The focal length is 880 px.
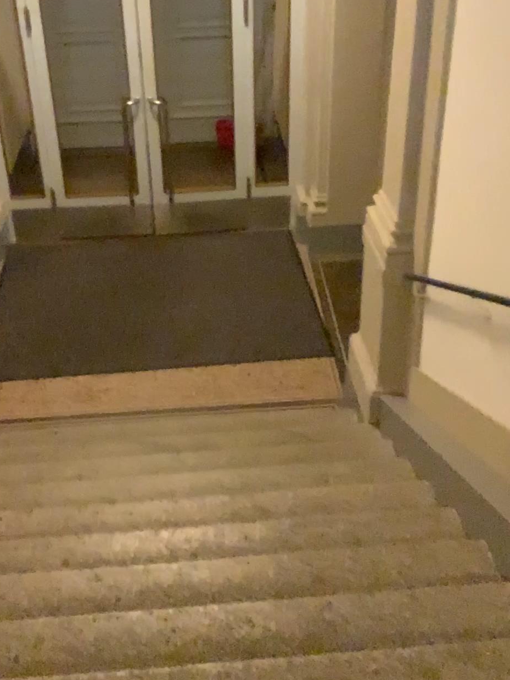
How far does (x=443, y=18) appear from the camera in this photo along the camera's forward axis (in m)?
3.72

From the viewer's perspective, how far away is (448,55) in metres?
3.72

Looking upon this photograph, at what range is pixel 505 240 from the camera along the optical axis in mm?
3334

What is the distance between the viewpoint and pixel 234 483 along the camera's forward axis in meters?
4.19

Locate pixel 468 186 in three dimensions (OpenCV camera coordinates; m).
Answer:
(0.88, -0.63, 3.64)

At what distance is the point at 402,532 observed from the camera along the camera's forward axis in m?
3.45

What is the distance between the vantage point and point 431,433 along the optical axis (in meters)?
4.31

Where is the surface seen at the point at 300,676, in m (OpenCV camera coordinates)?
(0.12, 0.92, 2.49)

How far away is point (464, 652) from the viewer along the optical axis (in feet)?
8.44

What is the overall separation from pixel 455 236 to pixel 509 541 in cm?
138

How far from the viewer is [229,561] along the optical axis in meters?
3.29

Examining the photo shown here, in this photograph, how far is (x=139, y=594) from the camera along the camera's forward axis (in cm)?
304

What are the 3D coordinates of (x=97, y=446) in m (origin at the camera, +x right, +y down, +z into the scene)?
(-0.86, 0.58, 4.85)

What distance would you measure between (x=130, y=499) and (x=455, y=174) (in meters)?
2.02
